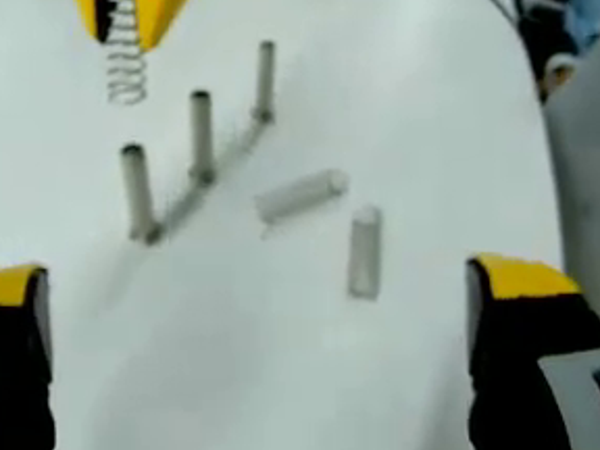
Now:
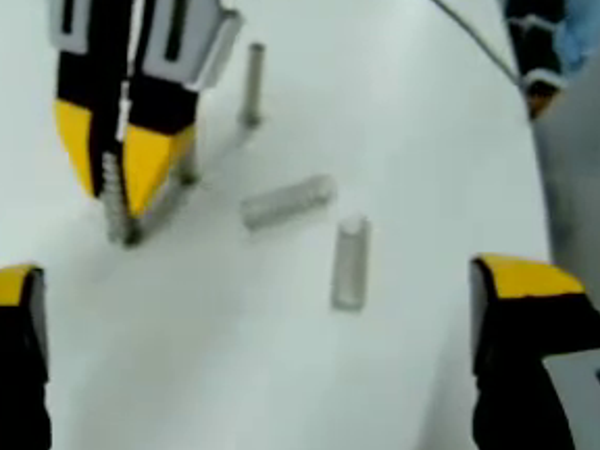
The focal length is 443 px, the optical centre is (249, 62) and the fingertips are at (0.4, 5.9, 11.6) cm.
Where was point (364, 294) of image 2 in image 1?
[379, 282]
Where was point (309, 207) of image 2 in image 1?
[322, 200]
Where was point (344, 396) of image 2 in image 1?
[361, 383]
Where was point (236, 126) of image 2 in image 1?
[250, 122]
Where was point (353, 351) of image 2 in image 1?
[368, 341]
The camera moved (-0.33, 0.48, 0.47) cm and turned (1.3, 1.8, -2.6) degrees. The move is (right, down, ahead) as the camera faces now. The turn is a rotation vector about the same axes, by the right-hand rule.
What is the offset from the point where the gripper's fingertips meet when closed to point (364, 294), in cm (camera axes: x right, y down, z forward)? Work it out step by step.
Same point in image 1: (379, 282)
Lens distortion: too large to triangulate
Depth ≈ 18.1 cm
Right of the camera ≈ 5.4 cm
Down from the camera ≈ 10.8 cm
Offset = (right, down, depth) − fingertips = (5.4, 10.8, 18.1) − (0.4, 5.9, 11.6) = (5.0, 4.9, 6.5) cm
Between the fingers? no
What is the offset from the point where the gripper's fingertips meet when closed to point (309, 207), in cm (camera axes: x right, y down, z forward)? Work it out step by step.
Same point in image 1: (322, 200)
Lens distortion: small
With the camera's turn undone = (322, 200) rotated by (-1.3, -1.8, 2.6) degrees = (302, 213)
Parallax in x = 302 − 309 = -7 px, too small to triangulate
Depth ≈ 23.6 cm
Right of the camera ≈ 3.3 cm
Down from the camera ≈ 8.1 cm
Offset = (right, down, depth) − fingertips = (3.3, 8.1, 23.6) − (0.4, 5.9, 11.6) = (2.9, 2.2, 12.0) cm
Between the fingers? no
